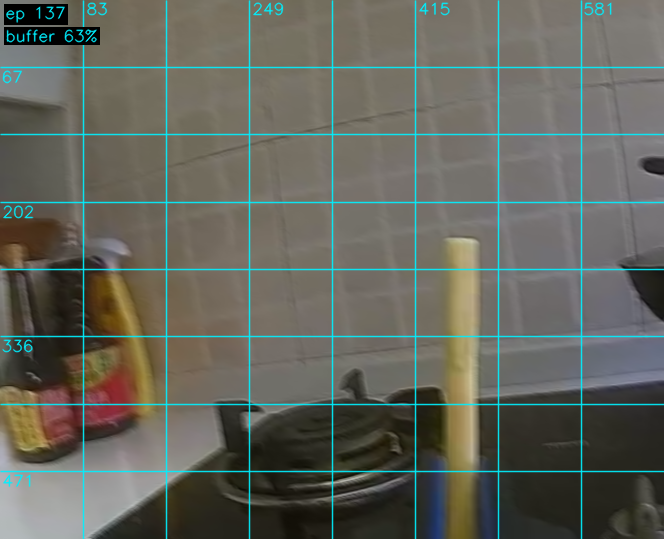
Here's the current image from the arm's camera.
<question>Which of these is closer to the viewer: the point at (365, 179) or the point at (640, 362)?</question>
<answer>point at (640, 362)</answer>
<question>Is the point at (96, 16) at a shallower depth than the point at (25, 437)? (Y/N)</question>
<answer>N</answer>
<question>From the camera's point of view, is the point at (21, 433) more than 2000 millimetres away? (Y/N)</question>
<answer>N</answer>
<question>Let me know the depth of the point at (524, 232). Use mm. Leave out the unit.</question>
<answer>748</answer>
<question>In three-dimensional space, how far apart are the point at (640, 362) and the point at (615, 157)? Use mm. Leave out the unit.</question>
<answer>252</answer>
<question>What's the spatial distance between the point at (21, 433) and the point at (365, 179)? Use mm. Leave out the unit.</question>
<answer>548</answer>
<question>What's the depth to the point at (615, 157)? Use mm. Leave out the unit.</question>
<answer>701</answer>
